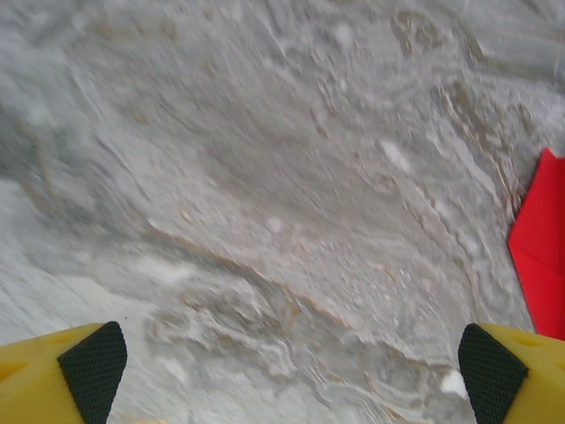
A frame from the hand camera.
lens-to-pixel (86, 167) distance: 0.233 m
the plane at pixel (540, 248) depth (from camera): 0.290 m
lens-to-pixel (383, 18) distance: 0.299 m
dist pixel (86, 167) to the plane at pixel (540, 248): 0.360 m
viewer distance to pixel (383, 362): 0.249 m
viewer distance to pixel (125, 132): 0.242 m
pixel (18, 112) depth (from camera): 0.230 m
